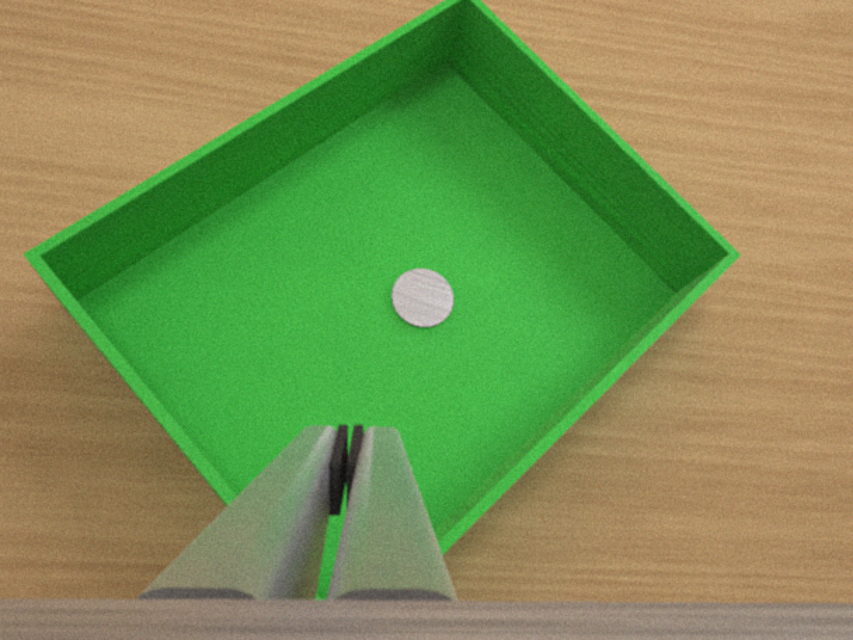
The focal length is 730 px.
Using the camera on my hand, how far up or down is the tray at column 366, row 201 from where I point?
(A) 1.3 inches up (B) 1.3 inches down
=> A
How much should the hand move in the plane normal to the approach direction to point right at the surface at column 133, row 465?
(A) 3.3 inches left and 2.1 inches down (B) 3.3 inches right and 2.1 inches up (C) 3.3 inches left and 2.1 inches up (D) 3.3 inches right and 2.1 inches down
=> A
Fingertips: closer than 10 inches to the coin?
(A) Yes (B) No
=> A
The surface at column 225, row 350 closer than 8 inches to the fingertips?
(A) No (B) Yes
=> B
How far in front of the tool tip does the tray sit along the tool axis, ignoring sideways offset?
(A) 3.6 inches (B) 7.0 inches (C) 13.5 inches
=> B
Tell me the along-axis distance from the gripper's tips to the surface at column 133, row 465.
(A) 4.2 inches (B) 3.0 inches (C) 6.0 inches
=> A
